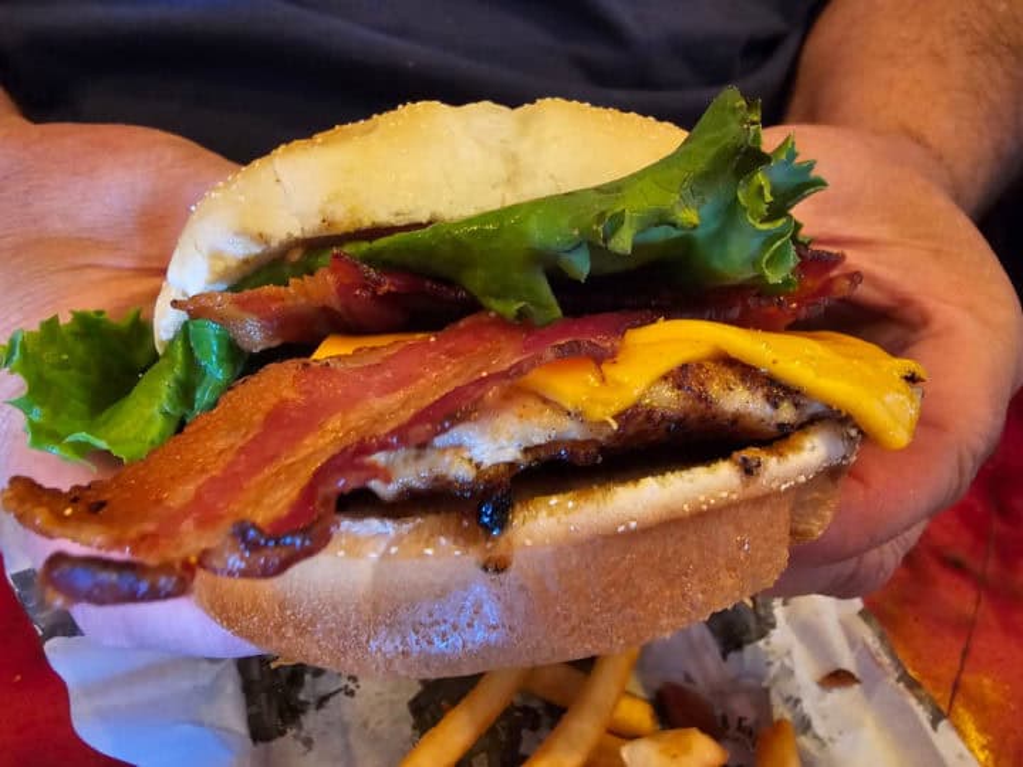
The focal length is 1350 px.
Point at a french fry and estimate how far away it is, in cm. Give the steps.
Pixel: (570, 688)
Opposite edges: (529, 673), (658, 727)
Apparent size = sqrt((658 - 529)^2 + (727 - 673)^2) = 140 px
True size ≈ 3.2 cm
Depth = focal length * true size / apparent size = 1350 * 3.2 / 140 = 30.9 cm
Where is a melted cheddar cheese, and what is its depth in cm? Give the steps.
Pixel: (760, 350)
Opposite edges: (317, 350), (922, 379)
Apparent size = sqrt((922 - 317)^2 + (379 - 350)^2) = 606 px
True size ≈ 9.9 cm
Depth = focal length * true size / apparent size = 1350 * 9.9 / 606 = 22.1 cm
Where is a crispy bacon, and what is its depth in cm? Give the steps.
Pixel: (446, 303)
Opposite edges: (179, 308), (856, 286)
Apparent size = sqrt((856 - 179)^2 + (308 - 286)^2) = 677 px
True size ≈ 11.8 cm
Depth = focal length * true size / apparent size = 1350 * 11.8 / 677 = 23.5 cm
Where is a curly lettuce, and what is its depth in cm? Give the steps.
Pixel: (621, 225)
Opposite edges: (242, 284), (821, 186)
Apparent size = sqrt((821 - 242)^2 + (284 - 186)^2) = 587 px
True size ≈ 9.5 cm
Depth = focal length * true size / apparent size = 1350 * 9.5 / 587 = 21.8 cm
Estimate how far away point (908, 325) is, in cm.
30.7
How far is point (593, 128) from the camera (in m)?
0.25
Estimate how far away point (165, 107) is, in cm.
36.6
